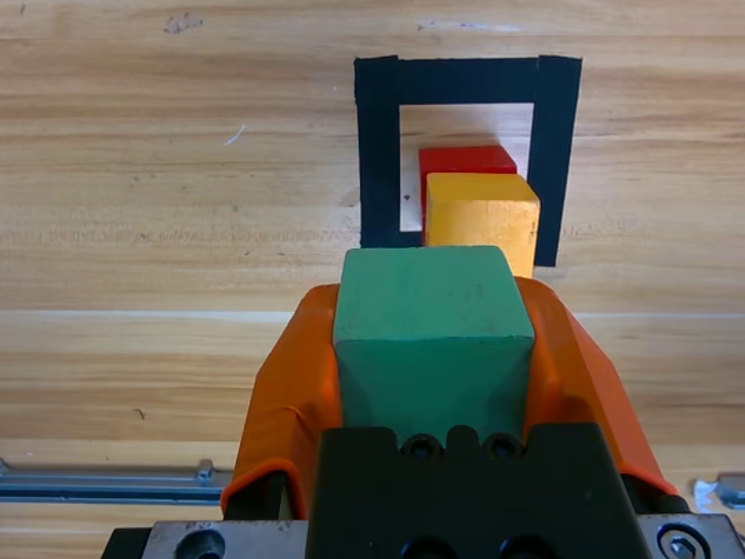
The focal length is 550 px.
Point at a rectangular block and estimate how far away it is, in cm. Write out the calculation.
Position in the image: (435, 334)
Edge pixels: (334, 347), (533, 342)
Span in the image = √((533 - 334)² + (347 - 342)²) = 199 px
Real span ≈ 4.1 cm
Depth = focal length × real span / span in the image = 550 × 4.1 / 199 = 11.3 cm
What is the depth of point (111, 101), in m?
0.255
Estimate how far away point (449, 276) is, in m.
0.131
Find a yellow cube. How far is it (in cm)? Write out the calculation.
Position in the image: (473, 210)
Edge pixels: (427, 222), (537, 226)
Span in the image = √((537 - 427)² + (226 - 222)²) = 110 px
Real span ≈ 3.9 cm
Depth = focal length × real span / span in the image = 550 × 3.9 / 110 = 19.5 cm
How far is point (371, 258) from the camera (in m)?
0.138
